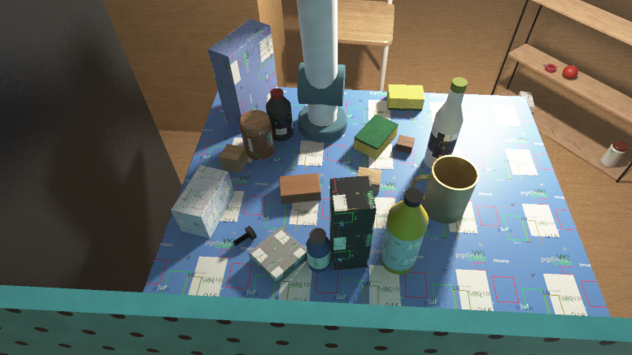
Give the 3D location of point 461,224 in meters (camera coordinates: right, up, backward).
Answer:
(0.307, -0.099, -0.859)

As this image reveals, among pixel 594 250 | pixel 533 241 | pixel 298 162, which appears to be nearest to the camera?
pixel 533 241

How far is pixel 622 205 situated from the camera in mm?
1930

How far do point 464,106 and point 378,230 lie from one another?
0.473 m

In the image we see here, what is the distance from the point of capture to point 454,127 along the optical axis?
2.795ft

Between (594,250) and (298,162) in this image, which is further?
(594,250)

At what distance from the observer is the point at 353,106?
111.2 centimetres

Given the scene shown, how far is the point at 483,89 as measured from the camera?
8.254 feet

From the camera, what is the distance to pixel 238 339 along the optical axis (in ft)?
1.252

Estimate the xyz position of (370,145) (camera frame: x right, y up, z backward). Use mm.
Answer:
(128, 76, -962)

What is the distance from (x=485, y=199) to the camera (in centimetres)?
89.9

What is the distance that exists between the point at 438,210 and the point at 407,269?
0.476 ft

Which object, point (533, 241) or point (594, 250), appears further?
point (594, 250)

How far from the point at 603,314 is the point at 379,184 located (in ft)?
1.567

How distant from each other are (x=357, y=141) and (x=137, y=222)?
72.0cm

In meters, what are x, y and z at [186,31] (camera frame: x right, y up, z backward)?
(-0.569, 0.646, -1.846)

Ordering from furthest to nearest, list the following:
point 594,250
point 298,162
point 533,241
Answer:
point 594,250, point 298,162, point 533,241

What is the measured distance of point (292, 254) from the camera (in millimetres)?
792

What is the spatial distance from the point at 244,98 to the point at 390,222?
19.66 inches

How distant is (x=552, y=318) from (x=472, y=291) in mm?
445

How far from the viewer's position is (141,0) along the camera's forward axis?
1.753 metres

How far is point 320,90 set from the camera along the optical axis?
92.0 cm
